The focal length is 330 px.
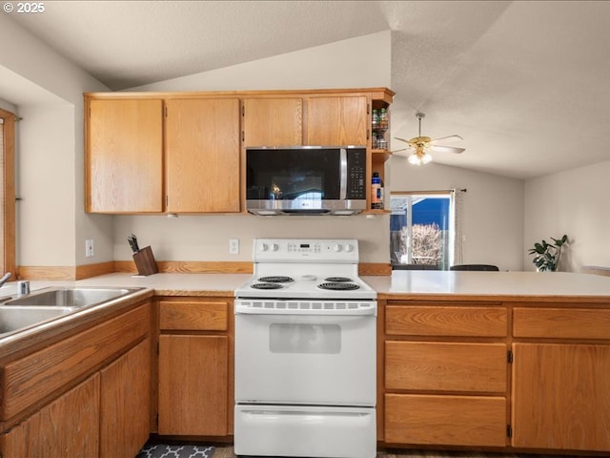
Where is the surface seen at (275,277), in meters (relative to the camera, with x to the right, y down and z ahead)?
(-0.18, 0.30, 2.09)

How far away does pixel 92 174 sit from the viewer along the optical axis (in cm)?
213

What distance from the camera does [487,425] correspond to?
1.67 meters

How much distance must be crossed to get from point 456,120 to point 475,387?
11.0ft

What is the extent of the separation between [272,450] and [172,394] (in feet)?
1.95

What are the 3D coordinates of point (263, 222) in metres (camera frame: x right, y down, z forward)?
(-0.30, -0.04, 2.36)

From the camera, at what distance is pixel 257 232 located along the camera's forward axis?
2.36 m

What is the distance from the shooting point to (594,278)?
217 centimetres

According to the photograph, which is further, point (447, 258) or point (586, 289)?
point (447, 258)

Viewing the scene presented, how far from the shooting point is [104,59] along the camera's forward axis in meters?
2.08

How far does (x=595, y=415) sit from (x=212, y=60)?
299 centimetres

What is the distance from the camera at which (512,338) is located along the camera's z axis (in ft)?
5.45

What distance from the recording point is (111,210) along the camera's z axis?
213 centimetres

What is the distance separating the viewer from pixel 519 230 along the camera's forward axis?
6.47m

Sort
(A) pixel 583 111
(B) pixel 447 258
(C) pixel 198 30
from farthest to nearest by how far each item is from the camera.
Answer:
(B) pixel 447 258 → (A) pixel 583 111 → (C) pixel 198 30

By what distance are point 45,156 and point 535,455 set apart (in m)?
3.28

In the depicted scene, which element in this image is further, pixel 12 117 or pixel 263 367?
pixel 12 117

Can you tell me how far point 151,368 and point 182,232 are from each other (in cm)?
97

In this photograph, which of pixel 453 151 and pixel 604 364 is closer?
pixel 604 364

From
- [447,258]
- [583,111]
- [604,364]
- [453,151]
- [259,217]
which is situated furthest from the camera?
[447,258]

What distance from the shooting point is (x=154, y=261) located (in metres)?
2.35

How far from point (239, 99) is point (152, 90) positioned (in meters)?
0.78

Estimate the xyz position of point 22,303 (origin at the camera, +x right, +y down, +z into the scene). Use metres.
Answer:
(-1.31, 0.35, 1.53)
